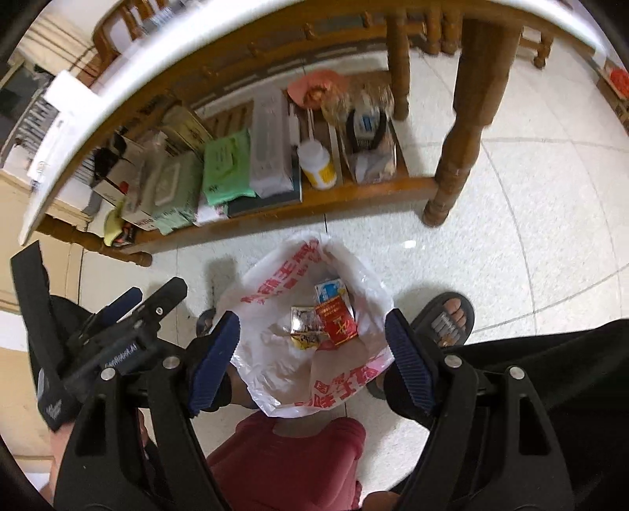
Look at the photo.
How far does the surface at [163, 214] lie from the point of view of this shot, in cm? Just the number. 42.7
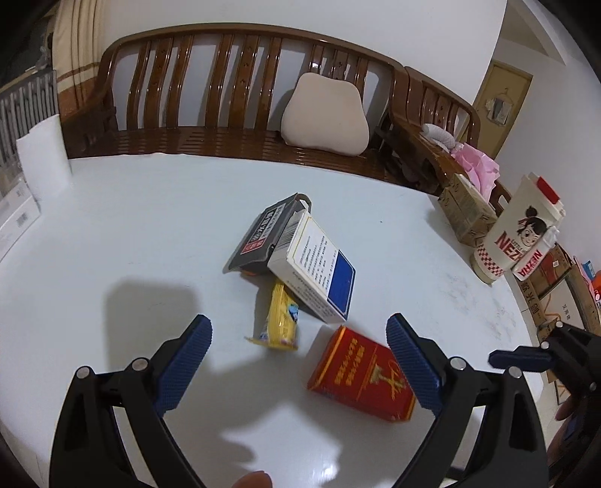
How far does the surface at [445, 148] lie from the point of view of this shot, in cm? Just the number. 105.9
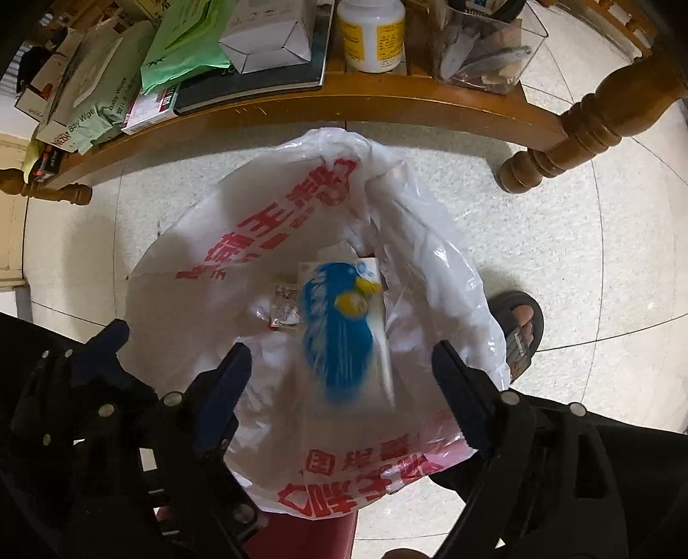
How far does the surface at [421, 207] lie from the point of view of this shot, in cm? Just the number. 12.5
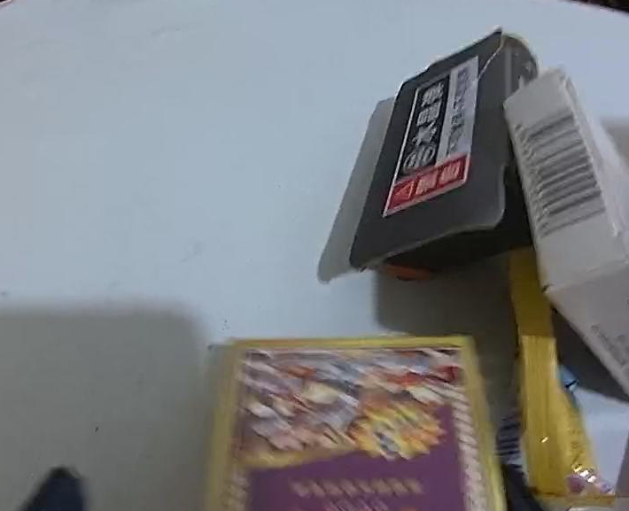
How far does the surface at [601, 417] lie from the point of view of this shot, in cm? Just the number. 14.2
